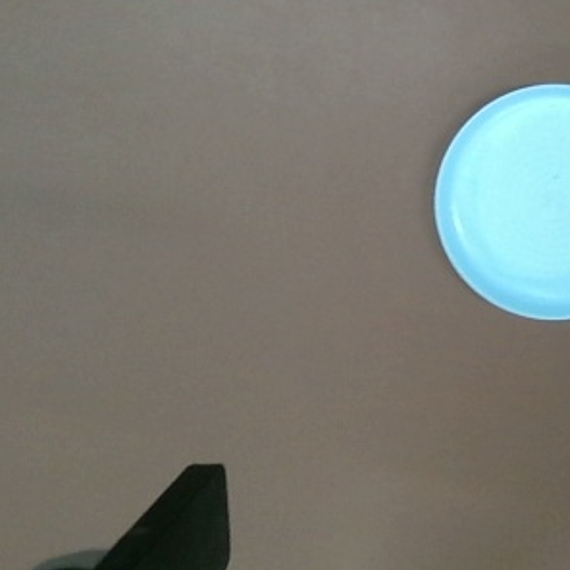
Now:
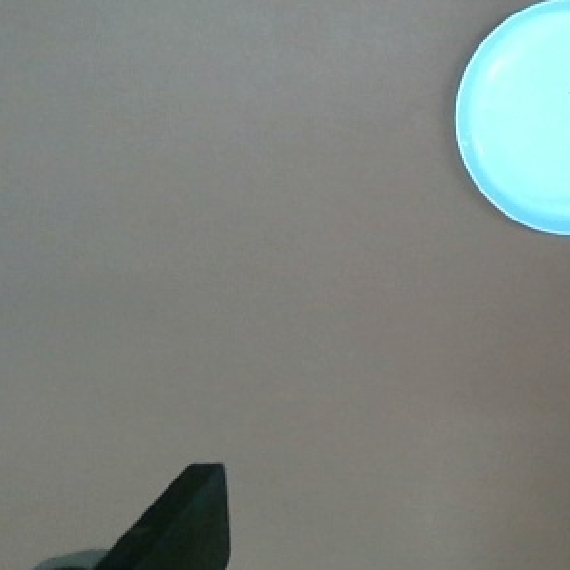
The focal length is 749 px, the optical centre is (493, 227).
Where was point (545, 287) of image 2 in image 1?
[499, 362]
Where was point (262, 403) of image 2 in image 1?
[200, 423]
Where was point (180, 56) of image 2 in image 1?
[176, 70]
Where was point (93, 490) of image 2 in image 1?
[18, 476]
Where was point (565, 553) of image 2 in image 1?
out of view
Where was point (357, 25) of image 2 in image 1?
[356, 72]
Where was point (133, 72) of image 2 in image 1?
[128, 76]
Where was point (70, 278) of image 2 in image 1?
[31, 266]
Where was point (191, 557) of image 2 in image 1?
on the gripper
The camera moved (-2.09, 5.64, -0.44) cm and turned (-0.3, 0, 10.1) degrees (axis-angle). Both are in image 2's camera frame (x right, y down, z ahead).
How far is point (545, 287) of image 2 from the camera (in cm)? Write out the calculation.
In image 1: (499, 362)
Lens distortion: small
Without the rotation = (499, 362) rotated by (0.3, 0, -10.1) degrees = (522, 355)
Disparity in y = 355 - 287 = 68 px
Pixels from centre = 355 - 227 = 128 px
Depth = (focal length * move down - pixels from centre * move ahead) / disparity = (749 * 5.64 - 128 * (-0.44)) / 68 = (4224.36 - (-56.32)) / 68 = 4280.68 / 68 = 63.0 cm
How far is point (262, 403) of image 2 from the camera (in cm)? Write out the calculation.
In image 1: (200, 423)
Lens distortion: small
Without the rotation = (200, 423) rotated by (0.3, 0, -10.1) degrees = (239, 467)
Disparity in y = 467 - 403 = 64 px
Pixels from centre = 467 - 227 = 240 px
Depth = (focal length * move down - pixels from centre * move ahead) / disparity = (749 * 5.64 - 240 * (-0.44)) / 64 = (4224.36 - (-105.6)) / 64 = 4329.96 / 64 = 67.7 cm
